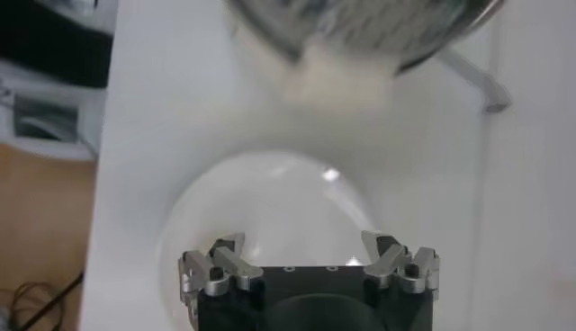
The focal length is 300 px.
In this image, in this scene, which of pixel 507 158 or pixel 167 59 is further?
pixel 507 158

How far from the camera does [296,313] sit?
129 mm

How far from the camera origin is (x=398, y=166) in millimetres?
474

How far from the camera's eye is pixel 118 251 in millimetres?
405

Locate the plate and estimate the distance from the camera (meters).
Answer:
[271,207], 0.430 meters

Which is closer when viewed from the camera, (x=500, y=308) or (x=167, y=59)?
(x=167, y=59)

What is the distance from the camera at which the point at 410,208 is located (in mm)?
478

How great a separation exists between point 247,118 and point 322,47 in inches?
8.42

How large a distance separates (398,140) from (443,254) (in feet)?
0.670

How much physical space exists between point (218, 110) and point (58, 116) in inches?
27.96

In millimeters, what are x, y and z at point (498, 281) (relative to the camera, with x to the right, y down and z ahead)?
(343, 183, 484)

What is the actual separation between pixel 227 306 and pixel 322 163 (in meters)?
0.332

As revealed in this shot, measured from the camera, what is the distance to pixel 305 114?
0.451 meters

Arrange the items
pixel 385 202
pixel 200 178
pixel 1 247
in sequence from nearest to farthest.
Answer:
pixel 200 178, pixel 385 202, pixel 1 247

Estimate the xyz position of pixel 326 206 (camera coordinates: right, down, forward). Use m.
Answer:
(0.053, 0.052, 0.442)

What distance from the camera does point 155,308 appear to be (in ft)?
1.350

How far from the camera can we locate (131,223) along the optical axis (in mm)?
408

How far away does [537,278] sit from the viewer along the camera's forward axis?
0.483m
